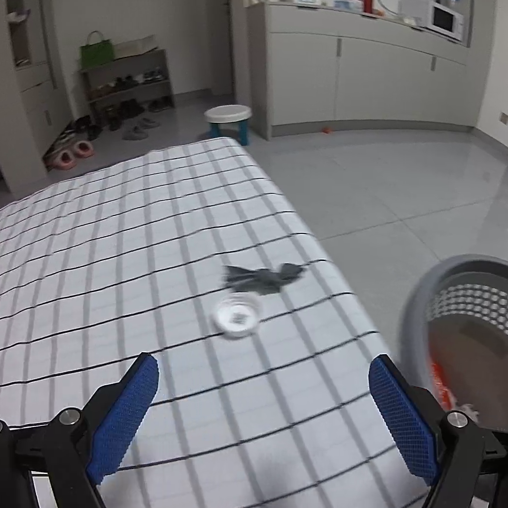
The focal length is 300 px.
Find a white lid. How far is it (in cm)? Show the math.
Location: (238, 312)
Edge pixels: (212, 315), (260, 315)
Size in the image = 260 - 212 = 48 px
Physical size ≈ 4.2 cm
Depth = focal length × physical size / size in the image = 300 × 4.2 / 48 = 26.2 cm
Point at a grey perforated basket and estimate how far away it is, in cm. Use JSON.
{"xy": [507, 349], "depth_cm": 29.9}
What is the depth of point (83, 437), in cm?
6.1
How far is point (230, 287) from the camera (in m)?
0.28
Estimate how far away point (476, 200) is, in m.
1.21
